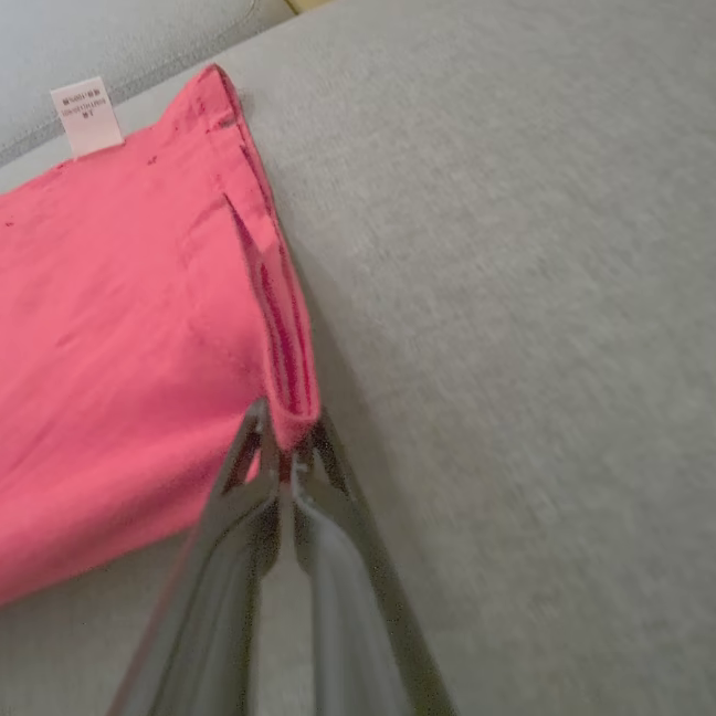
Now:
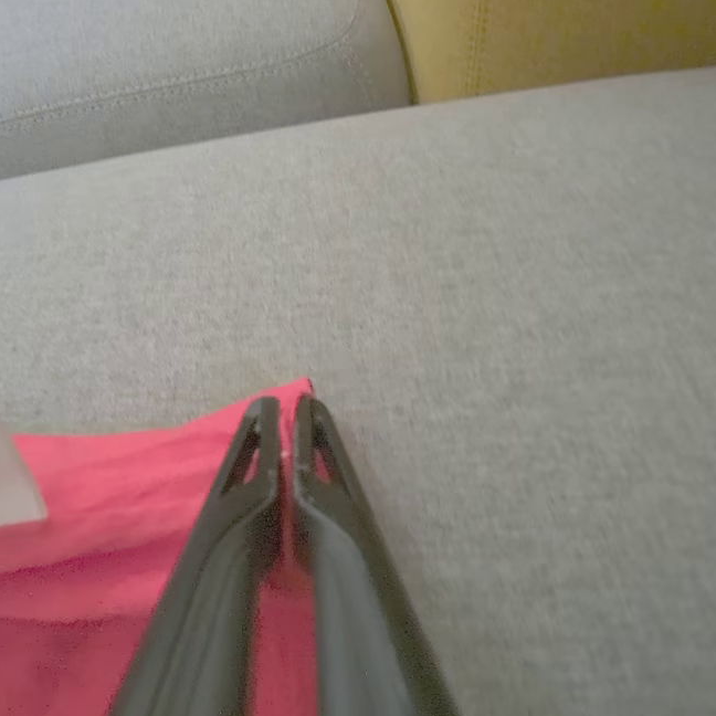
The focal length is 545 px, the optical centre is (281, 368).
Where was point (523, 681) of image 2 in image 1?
[396, 170]
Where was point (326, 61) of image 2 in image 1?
[240, 34]
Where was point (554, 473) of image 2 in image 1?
[402, 92]
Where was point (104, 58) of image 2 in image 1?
[73, 80]
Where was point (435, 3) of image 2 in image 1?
out of view
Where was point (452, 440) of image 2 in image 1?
[338, 105]
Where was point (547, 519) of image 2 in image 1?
[400, 109]
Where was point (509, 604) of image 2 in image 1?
[383, 147]
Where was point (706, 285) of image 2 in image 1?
out of view
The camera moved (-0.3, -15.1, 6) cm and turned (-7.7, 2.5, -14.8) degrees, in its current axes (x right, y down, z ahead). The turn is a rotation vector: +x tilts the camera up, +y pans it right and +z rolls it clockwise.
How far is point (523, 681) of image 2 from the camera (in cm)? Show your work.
Same point in image 1: (396, 170)
Lens distortion: small
Corrected for the turn = (396, 170) rotated by (7.7, -2.5, 14.8) degrees = (436, 121)
Shift in y = 121 - 681 = -560 px
Pixels from centre = 121 - 368 = -247 px
Depth = (focal length · move down - pixels from centre · move ahead) / shift = (545 · (-15.1) - (-247) · 6) / (-560) = (-8229.5 - (-1482)) / (-560) = -6747.5 / (-560) = 12.0 cm
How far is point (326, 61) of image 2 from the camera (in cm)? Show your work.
Same point in image 1: (240, 34)
Lens distortion: small
Corrected for the turn = (240, 34) rotated by (7.7, -2.5, 14.8) degrees = (317, -79)
Shift in y = -79 - 61 = -140 px
Pixels from centre = -79 - 368 = -447 px
Depth = (focal length · move down - pixels from centre · move ahead) / shift = (545 · (-15.1) - (-447) · 6) / (-140) = (-8229.5 - (-2682)) / (-140) = -5547.5 / (-140) = 39.6 cm
